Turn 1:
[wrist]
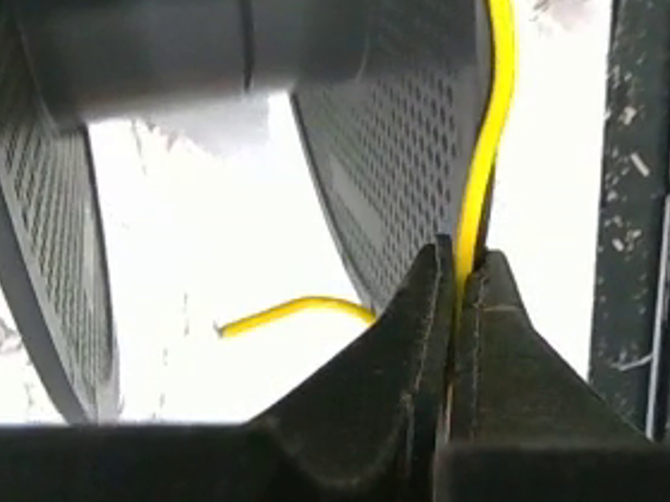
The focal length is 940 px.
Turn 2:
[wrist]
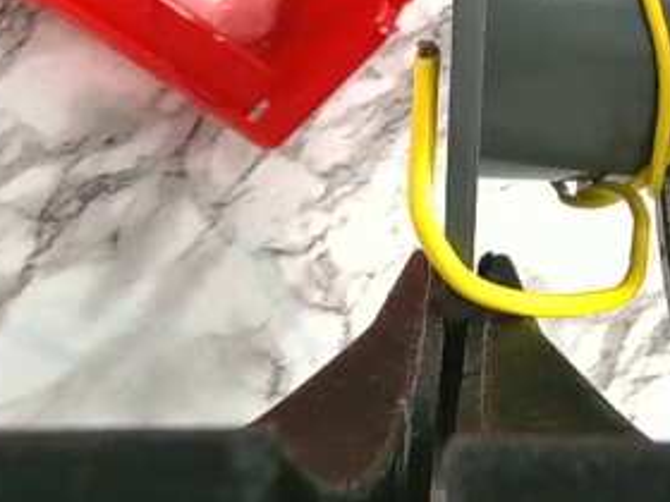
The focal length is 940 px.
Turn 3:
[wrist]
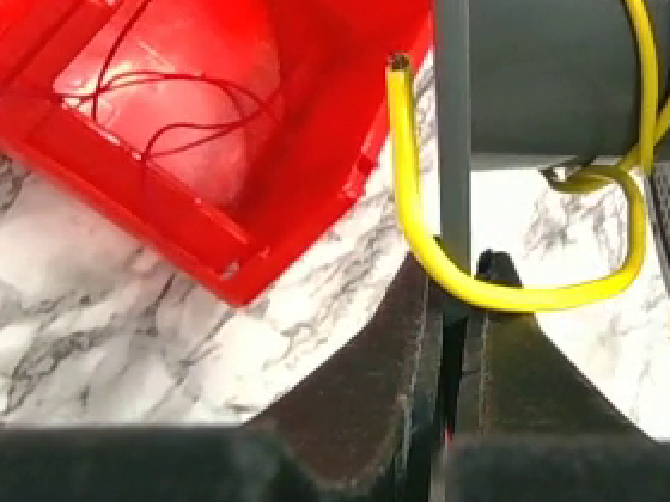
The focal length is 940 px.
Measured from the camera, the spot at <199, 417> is 15.8 inches away.
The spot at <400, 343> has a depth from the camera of 4.1 inches.
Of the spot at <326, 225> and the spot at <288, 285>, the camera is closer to the spot at <326, 225>.
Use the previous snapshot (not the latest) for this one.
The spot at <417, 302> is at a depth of 4.7 inches.
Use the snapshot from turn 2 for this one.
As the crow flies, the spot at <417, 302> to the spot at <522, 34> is 2.3 inches.
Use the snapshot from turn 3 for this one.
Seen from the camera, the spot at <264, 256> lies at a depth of 14.8 inches.
